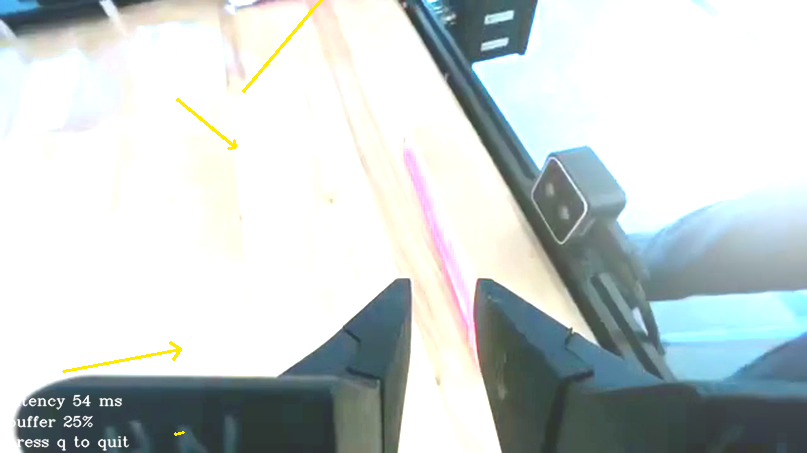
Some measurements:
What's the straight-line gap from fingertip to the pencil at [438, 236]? About 16.4 cm.
